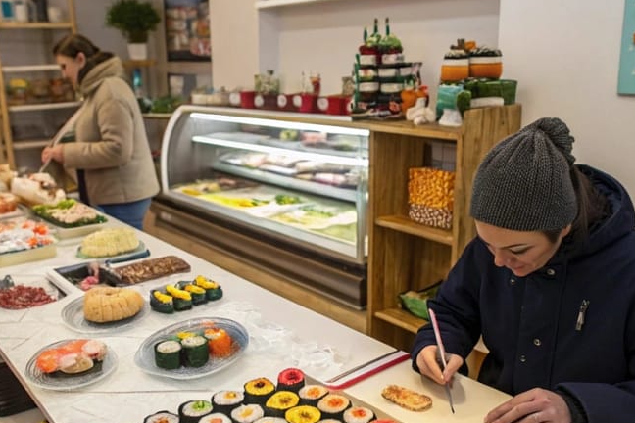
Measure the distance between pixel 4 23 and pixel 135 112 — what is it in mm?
2990

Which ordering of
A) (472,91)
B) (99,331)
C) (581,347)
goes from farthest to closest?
1. (472,91)
2. (99,331)
3. (581,347)

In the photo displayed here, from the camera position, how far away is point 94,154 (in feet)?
12.1

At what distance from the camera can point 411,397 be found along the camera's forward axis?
1.59m

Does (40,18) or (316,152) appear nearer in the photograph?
(316,152)

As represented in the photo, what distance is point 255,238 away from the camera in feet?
12.4

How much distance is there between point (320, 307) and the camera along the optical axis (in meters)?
3.42

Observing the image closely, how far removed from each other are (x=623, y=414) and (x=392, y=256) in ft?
6.23

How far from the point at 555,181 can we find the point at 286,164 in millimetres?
2828

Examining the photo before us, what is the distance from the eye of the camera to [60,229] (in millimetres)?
3137

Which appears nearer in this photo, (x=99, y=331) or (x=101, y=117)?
(x=99, y=331)

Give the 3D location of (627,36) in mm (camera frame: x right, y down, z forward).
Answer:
(1193, -674, 2519)

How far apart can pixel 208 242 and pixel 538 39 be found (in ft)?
7.75

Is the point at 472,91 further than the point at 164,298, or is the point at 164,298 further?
the point at 472,91

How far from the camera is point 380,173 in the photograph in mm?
3137

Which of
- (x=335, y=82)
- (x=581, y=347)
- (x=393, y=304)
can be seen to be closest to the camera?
(x=581, y=347)

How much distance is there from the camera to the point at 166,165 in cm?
457

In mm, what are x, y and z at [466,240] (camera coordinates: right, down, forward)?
(655, 130, 2797)

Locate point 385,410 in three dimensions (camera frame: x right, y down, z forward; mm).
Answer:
(169, 501, 1562)

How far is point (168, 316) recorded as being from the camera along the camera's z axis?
7.13 ft

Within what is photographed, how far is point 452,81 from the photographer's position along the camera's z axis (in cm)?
288

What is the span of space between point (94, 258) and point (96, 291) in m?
0.65

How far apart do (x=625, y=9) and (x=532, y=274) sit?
1.45m
